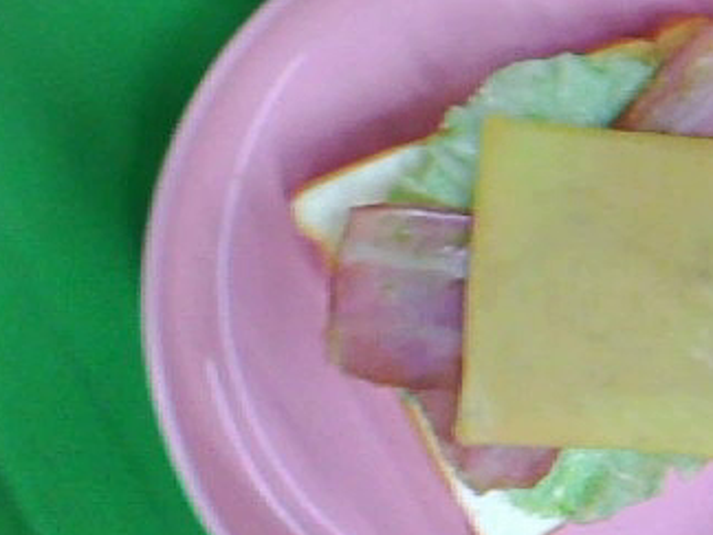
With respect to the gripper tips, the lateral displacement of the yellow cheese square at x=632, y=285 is 6.3 cm to the right.
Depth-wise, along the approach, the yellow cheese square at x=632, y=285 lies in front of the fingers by 13.9 cm.
